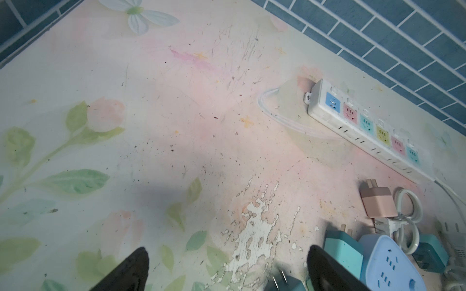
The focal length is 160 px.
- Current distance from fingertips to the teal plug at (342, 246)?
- About 19.9 centimeters straight-line.
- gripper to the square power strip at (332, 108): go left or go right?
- From what I can see, right.
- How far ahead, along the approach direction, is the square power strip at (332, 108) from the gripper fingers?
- 24.4 centimeters forward.
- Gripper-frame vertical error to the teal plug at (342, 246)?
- Shift 10.6 centimeters down.
